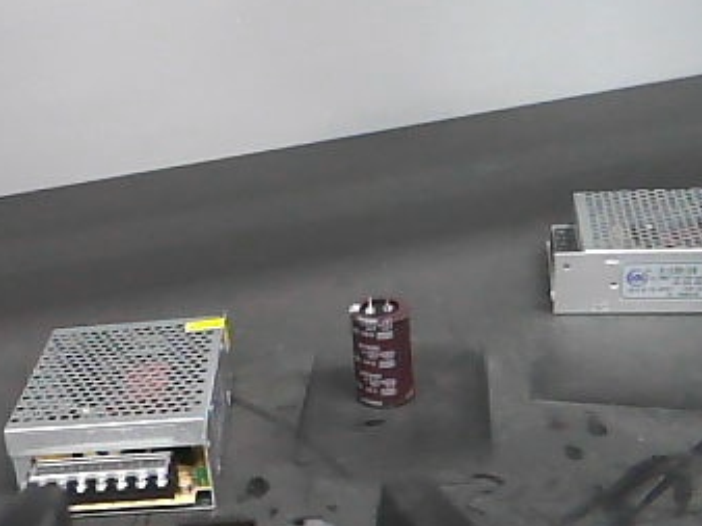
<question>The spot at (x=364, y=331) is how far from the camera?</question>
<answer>Approximately 20.7in</answer>
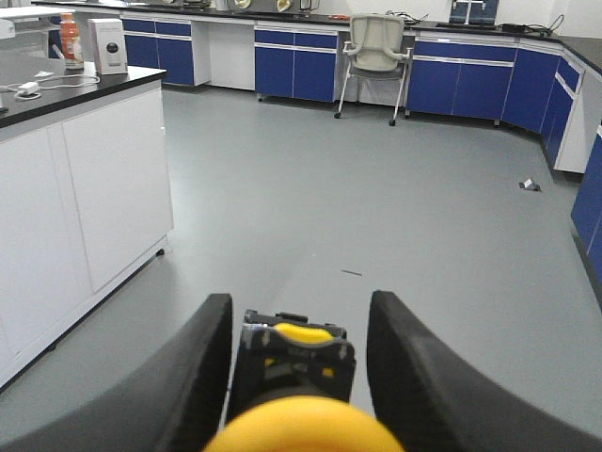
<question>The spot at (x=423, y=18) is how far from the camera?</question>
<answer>Approximately 175.6in</answer>
